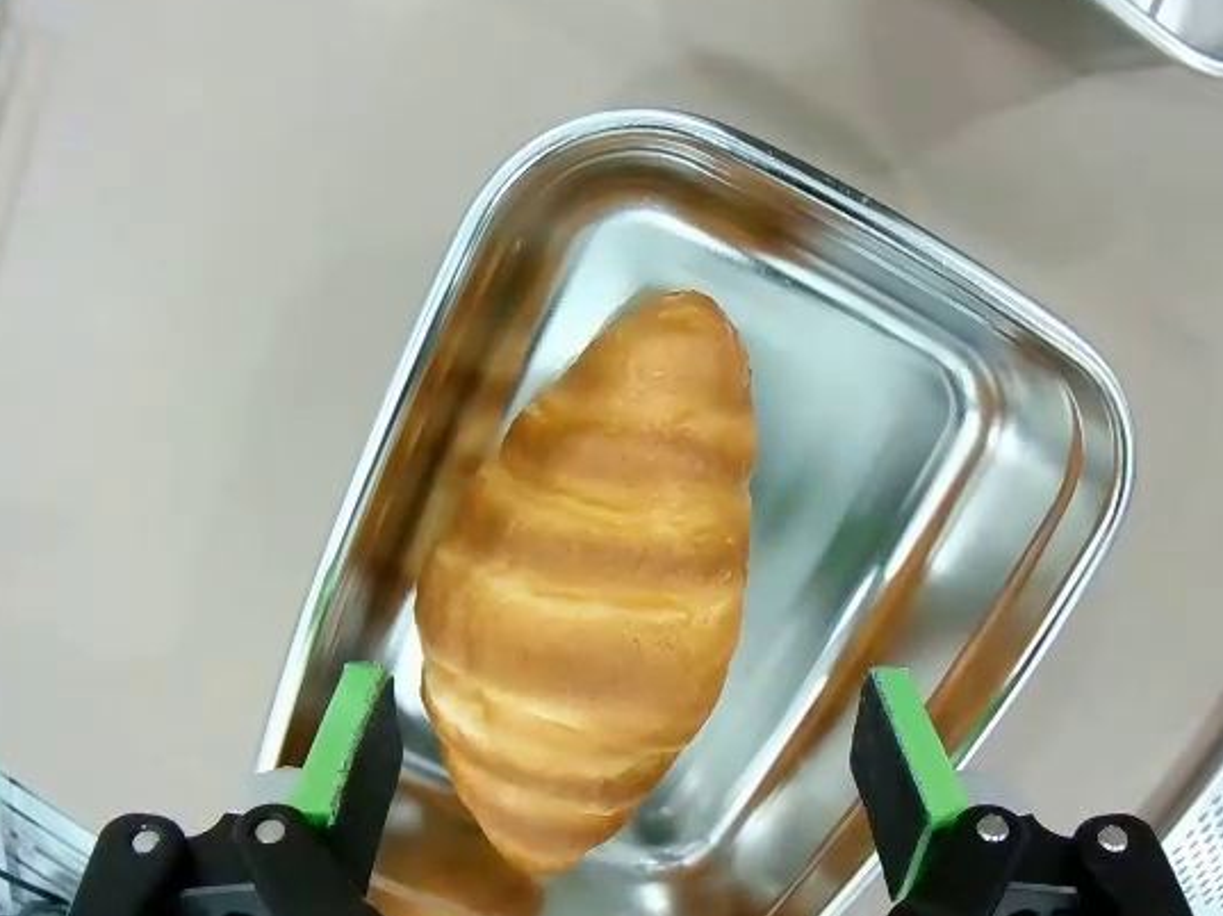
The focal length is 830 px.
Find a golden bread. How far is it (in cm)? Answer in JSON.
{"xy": [597, 568], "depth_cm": 15.3}
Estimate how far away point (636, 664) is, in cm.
15.4
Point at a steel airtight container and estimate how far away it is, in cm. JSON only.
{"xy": [1005, 452], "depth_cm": 16.7}
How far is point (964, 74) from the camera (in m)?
0.165
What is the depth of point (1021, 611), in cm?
14.6
